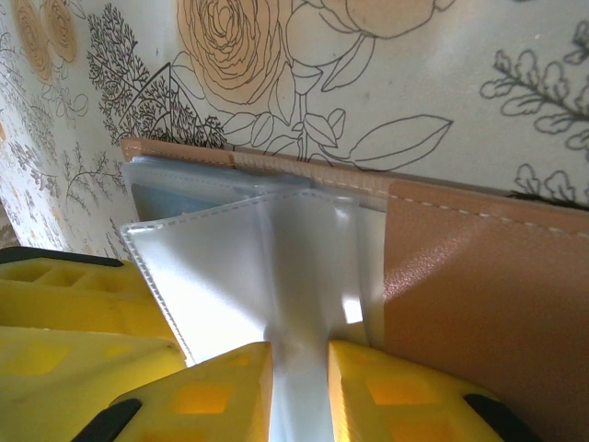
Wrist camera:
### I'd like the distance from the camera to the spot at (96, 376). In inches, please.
Estimated at 2.8 in.

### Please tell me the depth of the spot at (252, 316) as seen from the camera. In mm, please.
I'd estimate 96 mm.

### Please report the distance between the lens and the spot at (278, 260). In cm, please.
Around 8.8 cm.

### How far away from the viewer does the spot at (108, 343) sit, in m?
About 0.082 m from the camera.

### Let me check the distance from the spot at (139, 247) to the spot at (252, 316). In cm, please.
About 3.4 cm apart.

